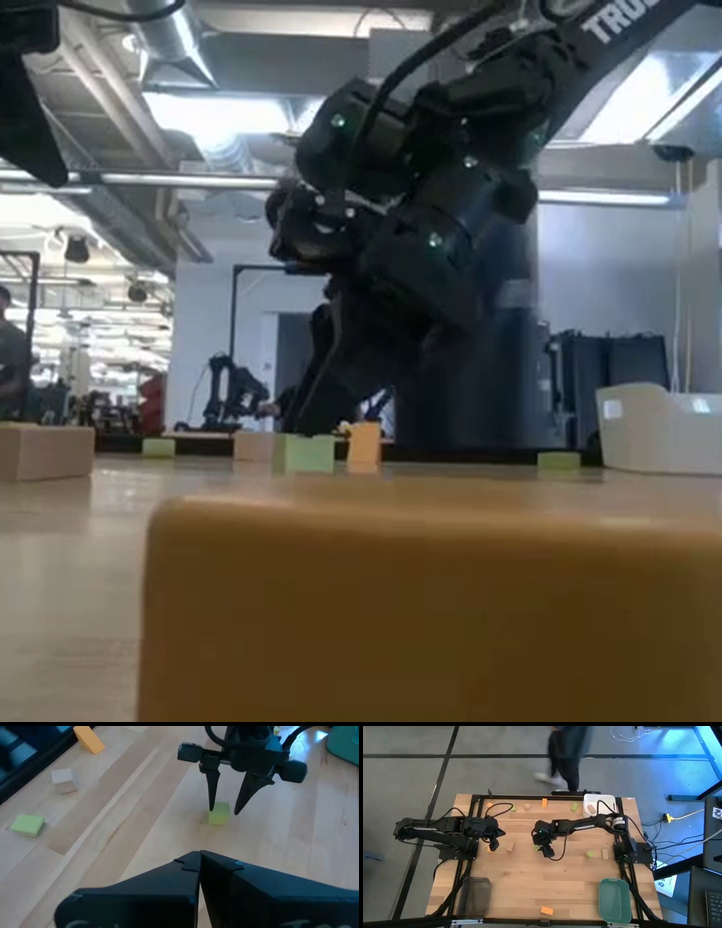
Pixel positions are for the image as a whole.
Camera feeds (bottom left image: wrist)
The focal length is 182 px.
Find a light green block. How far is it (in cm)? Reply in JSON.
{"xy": [219, 814], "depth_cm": 33.1}
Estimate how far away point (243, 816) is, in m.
0.36
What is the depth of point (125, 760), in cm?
38.7
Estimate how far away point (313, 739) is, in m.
0.51
